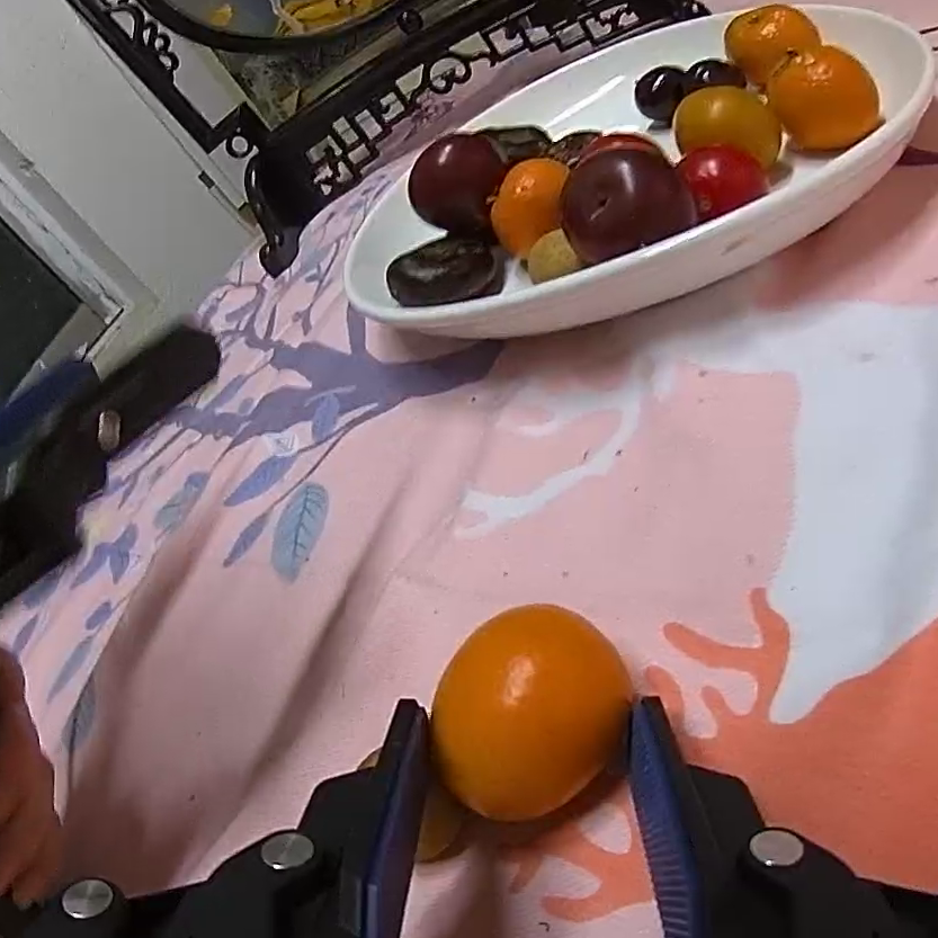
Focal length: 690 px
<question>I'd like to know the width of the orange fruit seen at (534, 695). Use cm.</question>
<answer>4.0</answer>
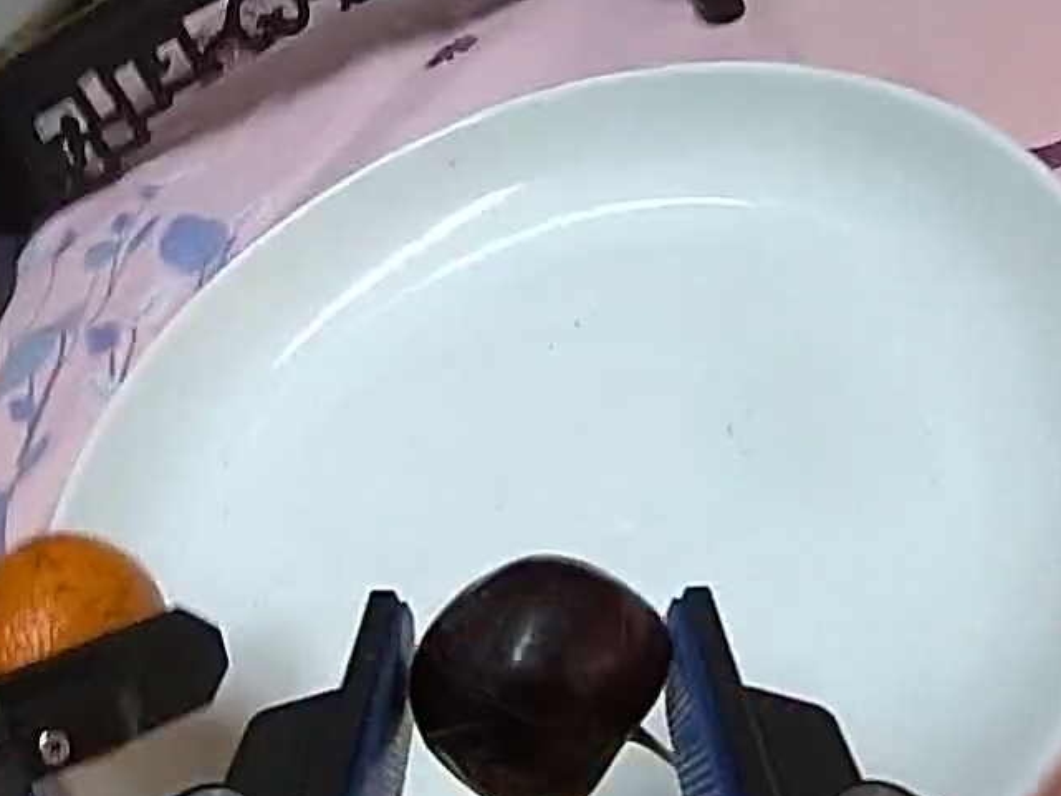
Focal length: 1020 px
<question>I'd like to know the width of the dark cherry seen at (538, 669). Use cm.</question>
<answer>2.5</answer>
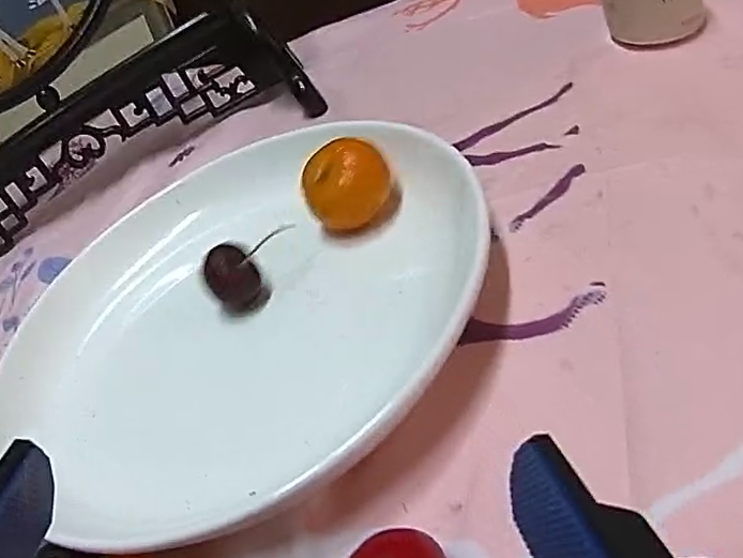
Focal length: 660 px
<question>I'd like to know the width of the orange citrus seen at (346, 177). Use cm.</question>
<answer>4.3</answer>
